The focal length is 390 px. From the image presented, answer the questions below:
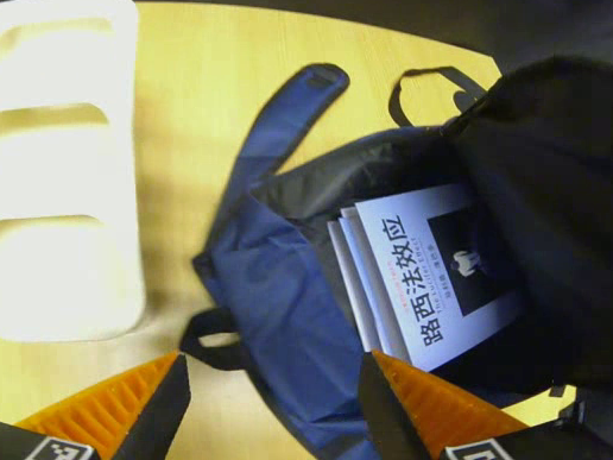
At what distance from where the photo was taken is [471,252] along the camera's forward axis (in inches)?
12.90

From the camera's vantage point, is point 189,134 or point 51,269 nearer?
point 51,269

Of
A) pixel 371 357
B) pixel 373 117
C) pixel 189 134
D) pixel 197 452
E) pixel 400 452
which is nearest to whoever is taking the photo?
pixel 400 452

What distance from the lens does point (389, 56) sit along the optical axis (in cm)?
48.9

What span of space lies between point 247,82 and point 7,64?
292mm

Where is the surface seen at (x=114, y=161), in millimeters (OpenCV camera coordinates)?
(-97, -39, 170)

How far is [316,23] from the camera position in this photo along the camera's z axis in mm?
462

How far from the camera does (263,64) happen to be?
0.414 metres

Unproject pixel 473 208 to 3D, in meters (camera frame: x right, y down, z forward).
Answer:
(0.161, -0.021, 0.337)

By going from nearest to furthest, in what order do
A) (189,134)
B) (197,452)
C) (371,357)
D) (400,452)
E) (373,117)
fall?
(400,452) < (371,357) < (197,452) < (189,134) < (373,117)

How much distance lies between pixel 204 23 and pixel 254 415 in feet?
1.669

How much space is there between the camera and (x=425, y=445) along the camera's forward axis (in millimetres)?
83

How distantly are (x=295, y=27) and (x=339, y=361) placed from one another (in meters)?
0.466

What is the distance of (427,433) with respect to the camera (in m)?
0.089

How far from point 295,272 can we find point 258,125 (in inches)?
7.23

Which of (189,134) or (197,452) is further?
(189,134)

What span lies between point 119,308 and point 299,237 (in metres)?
0.184

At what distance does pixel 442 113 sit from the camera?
486 millimetres

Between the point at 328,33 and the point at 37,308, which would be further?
the point at 328,33

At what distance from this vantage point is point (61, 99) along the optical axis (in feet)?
0.506

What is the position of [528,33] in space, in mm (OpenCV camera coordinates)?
(375, -357, 462)

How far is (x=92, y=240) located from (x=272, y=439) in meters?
0.275

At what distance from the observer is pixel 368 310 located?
1.042 feet
